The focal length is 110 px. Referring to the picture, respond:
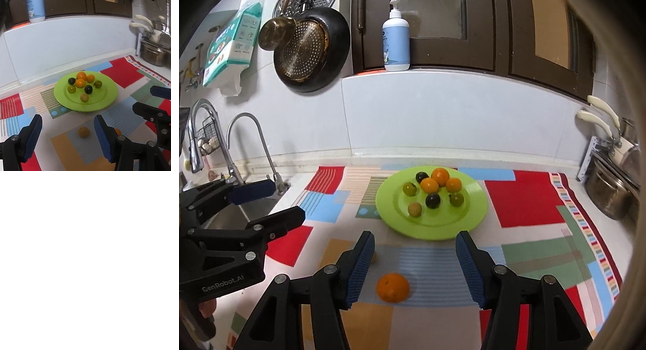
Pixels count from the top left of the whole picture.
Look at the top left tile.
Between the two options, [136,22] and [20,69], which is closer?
[20,69]

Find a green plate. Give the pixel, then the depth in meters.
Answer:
(105, 100), 0.336 meters

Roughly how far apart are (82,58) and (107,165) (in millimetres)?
415

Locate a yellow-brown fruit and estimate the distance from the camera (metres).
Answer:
[83,132], 0.237 metres

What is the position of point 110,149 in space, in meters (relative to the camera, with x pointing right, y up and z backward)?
(0.020, -0.045, -0.068)

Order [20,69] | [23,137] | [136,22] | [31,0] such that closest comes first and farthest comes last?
[23,137] < [31,0] < [20,69] < [136,22]

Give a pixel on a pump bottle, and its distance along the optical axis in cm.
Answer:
(35,1), 25.1 cm

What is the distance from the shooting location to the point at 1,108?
287 mm

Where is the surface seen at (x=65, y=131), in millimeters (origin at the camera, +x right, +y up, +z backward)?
(-49, -118, -258)

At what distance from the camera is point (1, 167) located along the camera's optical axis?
146mm

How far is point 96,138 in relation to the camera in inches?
9.61

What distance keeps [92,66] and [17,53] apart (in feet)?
1.079

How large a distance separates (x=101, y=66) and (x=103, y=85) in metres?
0.151

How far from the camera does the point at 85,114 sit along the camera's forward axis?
0.306m

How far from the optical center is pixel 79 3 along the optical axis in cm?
39.4

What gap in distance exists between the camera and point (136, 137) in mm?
238

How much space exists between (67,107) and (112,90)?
165 millimetres

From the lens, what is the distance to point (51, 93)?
37.6 cm

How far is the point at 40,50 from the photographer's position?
0.346 meters

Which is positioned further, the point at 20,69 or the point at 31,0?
the point at 20,69
